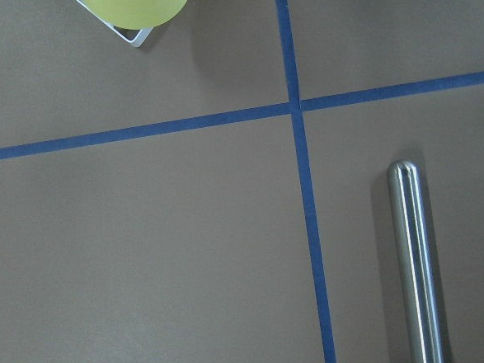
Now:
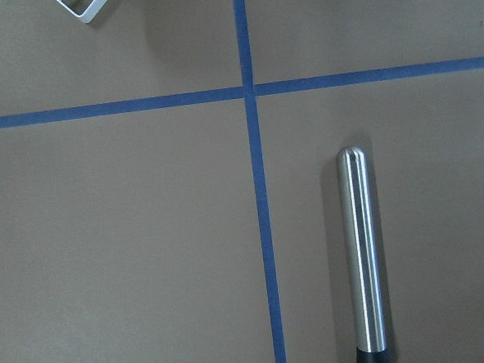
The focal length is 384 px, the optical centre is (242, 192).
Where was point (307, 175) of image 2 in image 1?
[356, 189]
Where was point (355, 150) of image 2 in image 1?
[407, 164]
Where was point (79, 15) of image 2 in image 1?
[130, 40]
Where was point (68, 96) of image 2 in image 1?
[121, 118]
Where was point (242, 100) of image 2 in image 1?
[289, 116]
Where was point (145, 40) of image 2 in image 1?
[193, 61]
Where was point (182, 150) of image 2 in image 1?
[230, 167]
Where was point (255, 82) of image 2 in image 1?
[301, 98]
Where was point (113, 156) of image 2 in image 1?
[164, 174]
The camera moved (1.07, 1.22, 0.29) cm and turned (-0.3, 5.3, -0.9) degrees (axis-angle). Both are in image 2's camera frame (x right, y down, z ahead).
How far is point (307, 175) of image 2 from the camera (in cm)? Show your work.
Match in image 1: (356, 189)
Lens distortion: small
Corrected for the turn = (356, 189) rotated by (0.3, -5.3, 0.9) degrees = (318, 189)
Parallax in y = 189 − 175 = 14 px
Pixels from centre = 189 − 192 = -3 px
Depth = (focal length × move down − pixels from centre × move ahead) ÷ parallax = (384 × 1.22 − (-3) × 0.29) ÷ 14 = (468.48 − (-0.87)) ÷ 14 = 469.35 ÷ 14 = 33.5 cm
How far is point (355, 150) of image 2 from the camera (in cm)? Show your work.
Match in image 1: (407, 164)
Lens distortion: small
Corrected for the turn = (407, 164) rotated by (0.3, -5.3, 0.9) degrees = (367, 165)
Parallax in y = 165 − 150 = 15 px
Pixels from centre = 165 − 192 = -27 px
Depth = (focal length × move down − pixels from centre × move ahead) ÷ parallax = (384 × 1.22 − (-27) × 0.29) ÷ 15 = (468.48 − (-7.83)) ÷ 15 = 476.31 ÷ 15 = 31.8 cm
